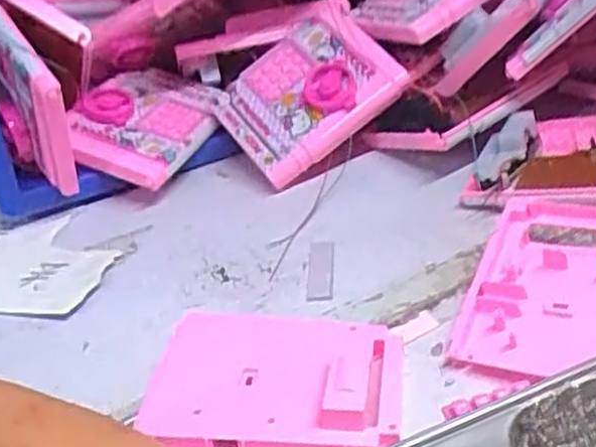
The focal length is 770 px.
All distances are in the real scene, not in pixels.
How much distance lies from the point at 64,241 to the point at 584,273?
1.414 ft

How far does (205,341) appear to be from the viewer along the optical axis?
0.53 metres

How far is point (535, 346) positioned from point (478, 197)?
6.98 inches

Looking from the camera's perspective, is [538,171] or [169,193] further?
[169,193]

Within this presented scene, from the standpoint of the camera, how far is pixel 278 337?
517 mm

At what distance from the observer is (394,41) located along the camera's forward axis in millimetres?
713

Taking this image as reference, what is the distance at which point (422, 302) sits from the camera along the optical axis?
22.10 inches

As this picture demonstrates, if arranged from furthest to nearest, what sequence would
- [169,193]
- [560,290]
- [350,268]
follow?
[169,193]
[350,268]
[560,290]

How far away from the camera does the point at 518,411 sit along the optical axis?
16.91 inches

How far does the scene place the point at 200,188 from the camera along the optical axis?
0.74 m

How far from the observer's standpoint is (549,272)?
544mm

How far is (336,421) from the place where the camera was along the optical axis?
0.43m

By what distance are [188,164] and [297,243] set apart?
0.18 m

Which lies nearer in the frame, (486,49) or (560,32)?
(560,32)

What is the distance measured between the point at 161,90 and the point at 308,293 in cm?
32.3

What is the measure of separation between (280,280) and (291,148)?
14.3 cm

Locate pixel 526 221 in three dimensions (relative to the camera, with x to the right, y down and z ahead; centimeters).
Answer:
(17.5, -0.1, 59.1)

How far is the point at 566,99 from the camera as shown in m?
0.75

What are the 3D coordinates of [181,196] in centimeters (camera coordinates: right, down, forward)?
(-11.0, -2.5, 73.0)

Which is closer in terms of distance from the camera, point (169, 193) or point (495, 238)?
point (495, 238)

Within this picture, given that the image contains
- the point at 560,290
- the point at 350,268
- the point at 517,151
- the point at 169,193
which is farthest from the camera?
the point at 169,193

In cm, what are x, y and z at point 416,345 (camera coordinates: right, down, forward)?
(8.1, 8.4, 52.8)

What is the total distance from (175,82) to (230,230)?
0.22 metres
